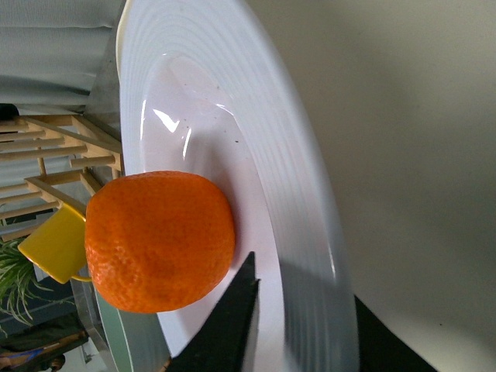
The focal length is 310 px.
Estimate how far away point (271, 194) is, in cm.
7.7
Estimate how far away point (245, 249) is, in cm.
15.3
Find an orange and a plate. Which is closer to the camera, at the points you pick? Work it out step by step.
Orange: pixel (159, 235), depth ≈ 12.6 cm
Plate: pixel (212, 110), depth ≈ 15.4 cm
Comparison: 12.6 < 15.4
Closer to the camera: orange
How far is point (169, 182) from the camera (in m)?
0.142
